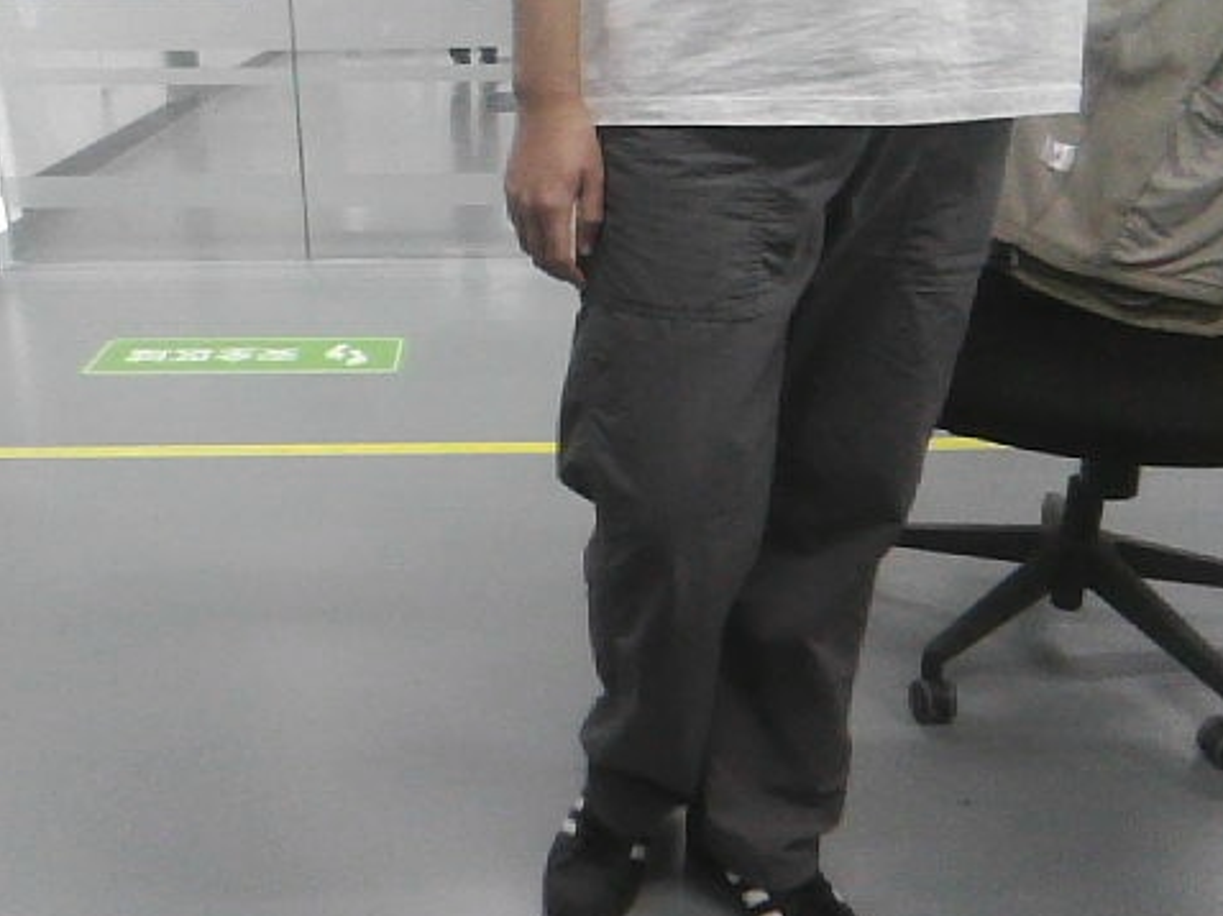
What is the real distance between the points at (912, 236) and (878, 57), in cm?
15.7
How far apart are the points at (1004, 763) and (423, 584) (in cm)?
90.0
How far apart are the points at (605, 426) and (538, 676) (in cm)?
75.6
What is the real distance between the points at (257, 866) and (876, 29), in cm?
105.3
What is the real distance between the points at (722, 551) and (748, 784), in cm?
33.4
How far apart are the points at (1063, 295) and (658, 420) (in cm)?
101.5
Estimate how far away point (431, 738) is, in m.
1.656
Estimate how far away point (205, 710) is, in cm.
167.9
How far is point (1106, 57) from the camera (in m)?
1.654
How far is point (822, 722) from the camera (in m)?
1.243
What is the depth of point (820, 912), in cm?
127.7
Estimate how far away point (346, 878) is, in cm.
141.5
